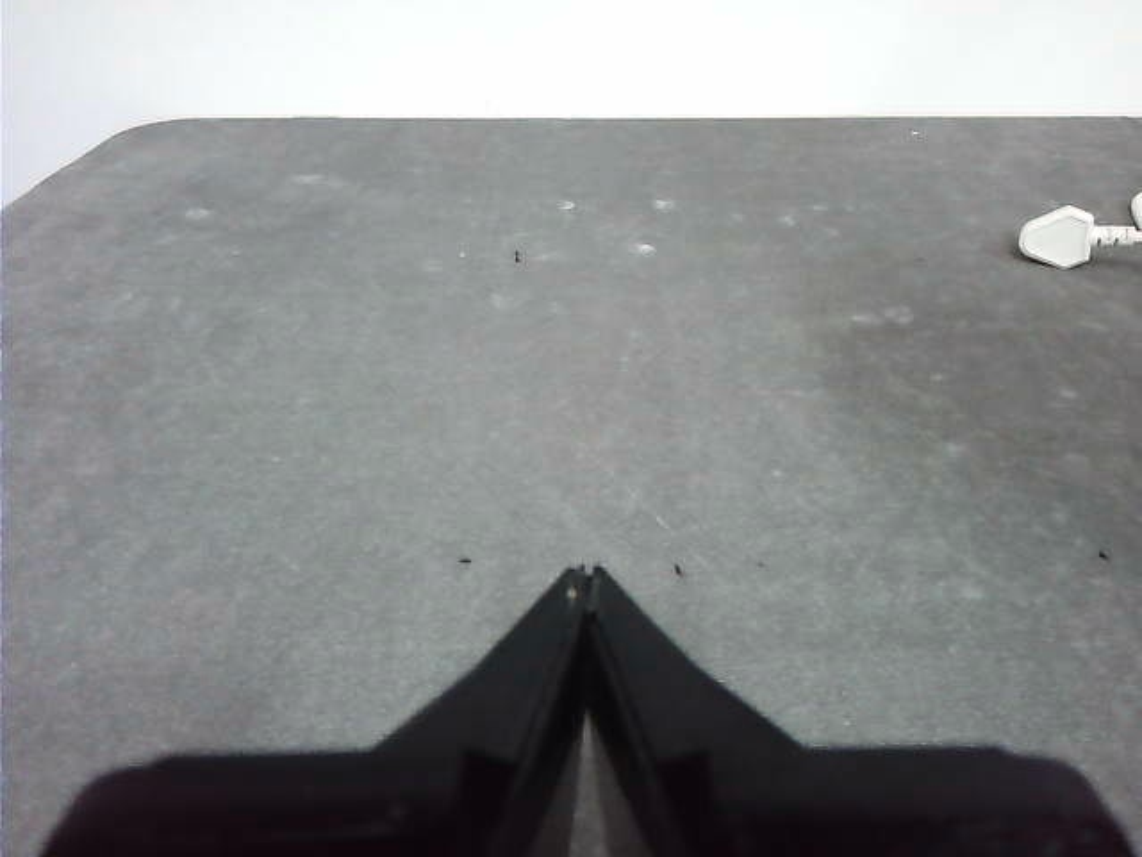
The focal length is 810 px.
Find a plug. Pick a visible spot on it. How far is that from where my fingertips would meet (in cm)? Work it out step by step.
Where the fingertips would meet: pixel (584, 593), depth ≈ 13.3 cm
Plug: pixel (1067, 234), depth ≈ 45.5 cm
Forward = object depth - fingertip depth = 45.5 - 13.3 = 32.2 cm
Right of the fingertips ≈ 27.0 cm
Down from the fingertips ≈ -13.6 cm
Distance = sqrt(forward^2 + right^2 + down^2) = sqrt(32.2^2 + 27.0^2 + (-13.6)^2) = 44.2 cm
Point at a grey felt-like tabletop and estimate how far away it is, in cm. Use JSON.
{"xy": [357, 393], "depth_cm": 35.3}
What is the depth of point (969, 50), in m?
0.664
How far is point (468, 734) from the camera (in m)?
0.081
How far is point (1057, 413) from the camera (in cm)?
34.5
